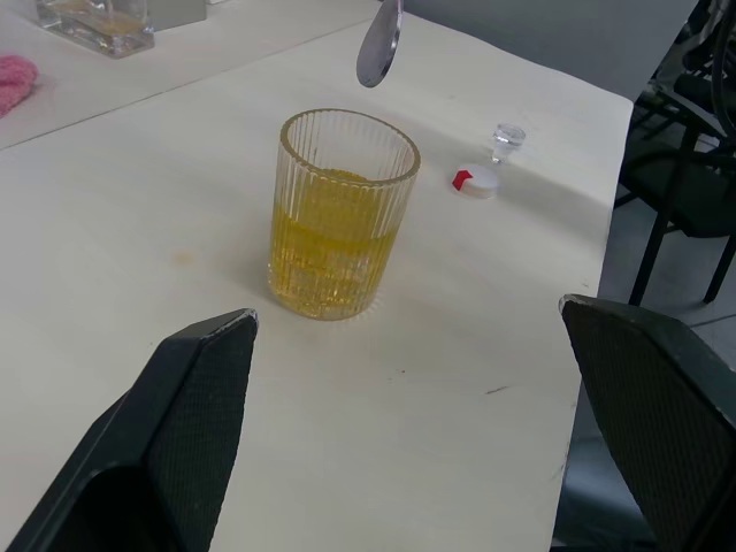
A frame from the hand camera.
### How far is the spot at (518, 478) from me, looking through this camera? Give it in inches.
Approximately 8.4 inches.

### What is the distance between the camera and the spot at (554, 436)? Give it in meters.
Approximately 0.233 meters.

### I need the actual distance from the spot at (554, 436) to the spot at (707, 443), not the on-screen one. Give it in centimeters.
roughly 19.0 centimeters

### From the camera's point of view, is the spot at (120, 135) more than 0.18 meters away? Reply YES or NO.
YES

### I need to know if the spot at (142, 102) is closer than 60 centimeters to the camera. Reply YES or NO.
YES

